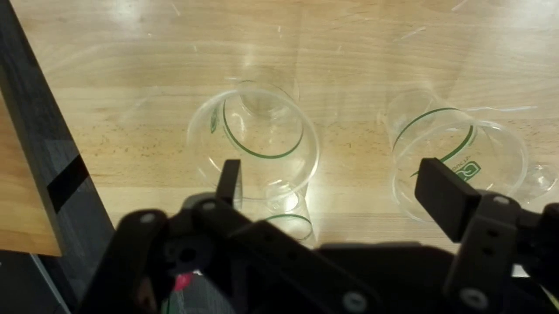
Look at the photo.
Operator: Checking: how far is pixel (370, 104) from my camera right now? Give it in centimetres. Number only.
Robot: 31.6
Operator: how far away is pixel (258, 46) from pixel (76, 223)
Give it in centimetres. Number only.
Robot: 155.0
Operator: Camera distance of pixel (305, 196)? Give it in centimetres. Number only.
Robot: 38.6
Operator: distance camera pixel (426, 19)
Give it in centimetres. Number only.
Robot: 27.1
